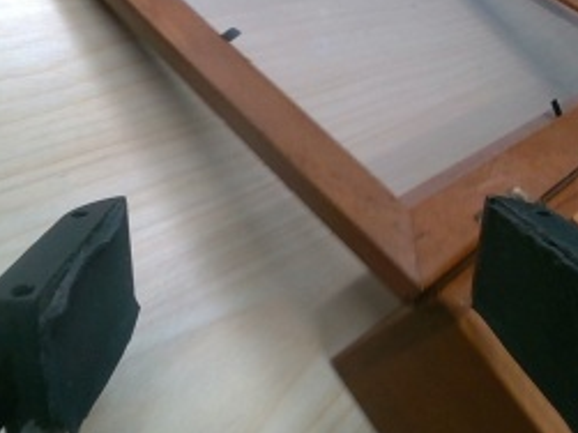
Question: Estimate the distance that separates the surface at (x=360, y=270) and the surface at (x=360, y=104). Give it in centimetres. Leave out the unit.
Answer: 8.3

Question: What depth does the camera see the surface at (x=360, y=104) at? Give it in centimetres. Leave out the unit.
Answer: 22.0

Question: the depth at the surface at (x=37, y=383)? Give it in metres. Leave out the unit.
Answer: 0.062

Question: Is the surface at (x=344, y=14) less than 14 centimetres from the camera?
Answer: no

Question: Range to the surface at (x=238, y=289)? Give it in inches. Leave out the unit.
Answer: 5.9

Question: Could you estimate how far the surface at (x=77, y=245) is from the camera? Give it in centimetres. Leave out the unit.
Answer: 7.2

